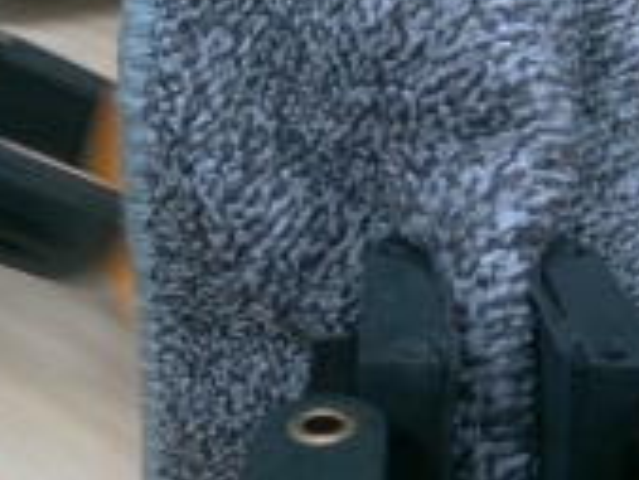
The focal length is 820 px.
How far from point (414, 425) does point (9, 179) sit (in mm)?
109

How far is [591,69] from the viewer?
0.119 meters

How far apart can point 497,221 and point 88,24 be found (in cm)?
24.0

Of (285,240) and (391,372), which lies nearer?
(391,372)

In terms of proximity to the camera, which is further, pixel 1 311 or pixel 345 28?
pixel 1 311

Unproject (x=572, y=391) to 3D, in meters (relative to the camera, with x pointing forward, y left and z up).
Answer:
(0.075, -0.024, -0.014)

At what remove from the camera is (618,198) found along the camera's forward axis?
118mm

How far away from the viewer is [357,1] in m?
0.100

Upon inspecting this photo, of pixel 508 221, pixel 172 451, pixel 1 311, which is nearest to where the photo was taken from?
pixel 508 221

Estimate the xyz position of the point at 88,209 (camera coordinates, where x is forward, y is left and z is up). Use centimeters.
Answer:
(16.5, 4.4, 0.6)

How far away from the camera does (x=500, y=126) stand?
97 mm

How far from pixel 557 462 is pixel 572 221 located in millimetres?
39

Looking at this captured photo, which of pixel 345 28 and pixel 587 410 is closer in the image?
pixel 587 410

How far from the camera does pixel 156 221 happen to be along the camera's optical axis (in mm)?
104

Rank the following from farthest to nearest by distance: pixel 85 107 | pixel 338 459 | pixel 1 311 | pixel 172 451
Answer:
pixel 1 311 → pixel 85 107 → pixel 172 451 → pixel 338 459

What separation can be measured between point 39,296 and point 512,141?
17.4 centimetres

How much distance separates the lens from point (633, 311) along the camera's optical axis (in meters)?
0.082

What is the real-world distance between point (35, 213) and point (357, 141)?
83 millimetres

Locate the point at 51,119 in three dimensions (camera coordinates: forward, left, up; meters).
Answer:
(0.190, 0.059, 0.027)

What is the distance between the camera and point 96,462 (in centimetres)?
20.8

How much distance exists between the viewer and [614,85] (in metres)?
0.119

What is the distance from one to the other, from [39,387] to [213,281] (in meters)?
0.132

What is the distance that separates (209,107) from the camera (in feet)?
0.327
